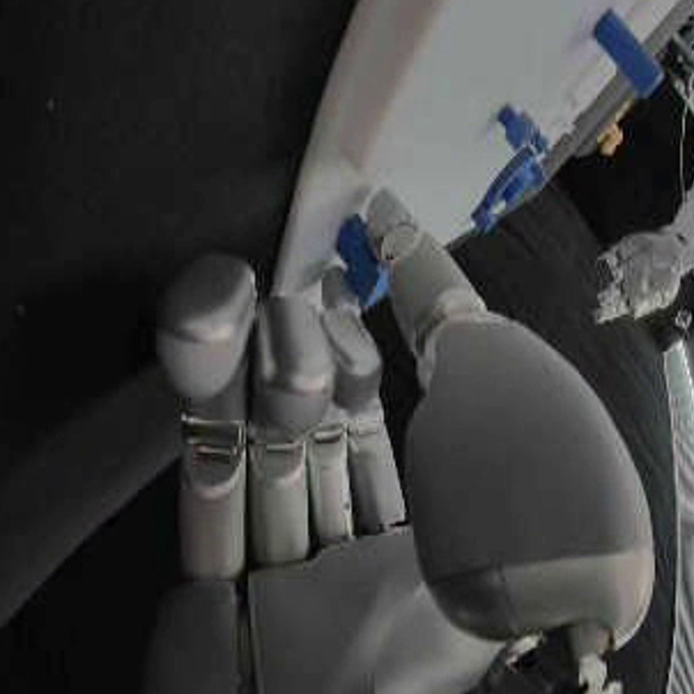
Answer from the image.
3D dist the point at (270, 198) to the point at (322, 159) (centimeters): 2.1
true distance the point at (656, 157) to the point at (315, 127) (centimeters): 318.3
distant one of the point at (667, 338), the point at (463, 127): point at (667, 338)
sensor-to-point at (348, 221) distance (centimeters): 12.7
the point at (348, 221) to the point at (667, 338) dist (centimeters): 350.1
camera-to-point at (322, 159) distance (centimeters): 9.0
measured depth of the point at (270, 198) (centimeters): 9.8
